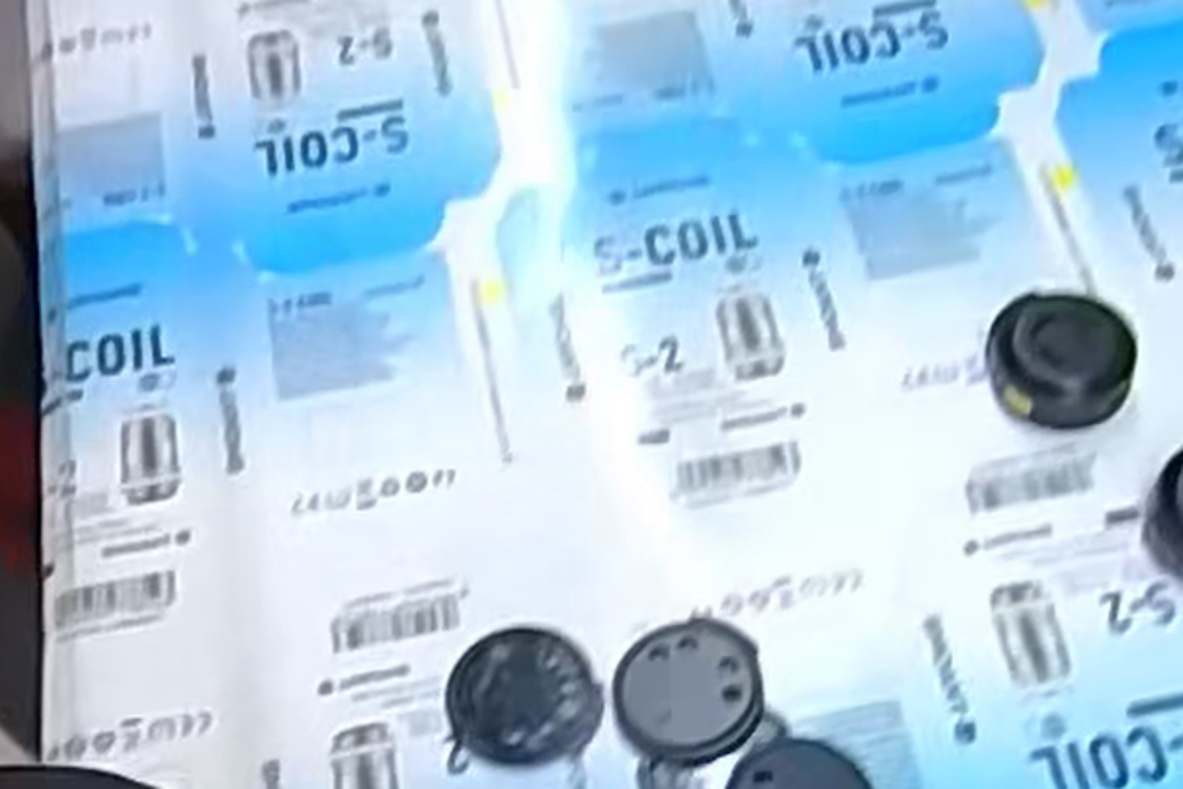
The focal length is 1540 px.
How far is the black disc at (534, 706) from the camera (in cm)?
30.7
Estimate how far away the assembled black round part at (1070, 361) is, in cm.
33.0
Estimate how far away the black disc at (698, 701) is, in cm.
30.5
